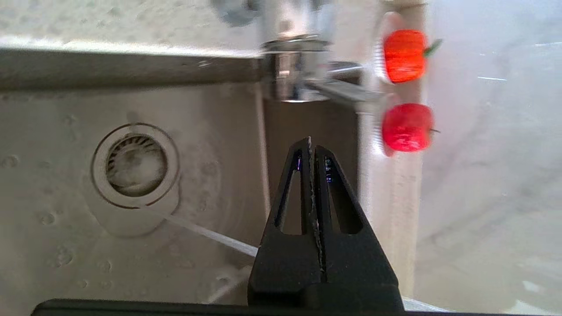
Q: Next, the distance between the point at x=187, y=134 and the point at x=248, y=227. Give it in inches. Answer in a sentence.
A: The real-world distance between the point at x=187, y=134 and the point at x=248, y=227 is approximately 8.5 inches.
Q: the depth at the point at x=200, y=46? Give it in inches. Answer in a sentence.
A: From where the picture was taken, the point at x=200, y=46 is about 7.6 inches away.
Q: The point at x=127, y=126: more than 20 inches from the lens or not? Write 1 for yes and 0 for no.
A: 0
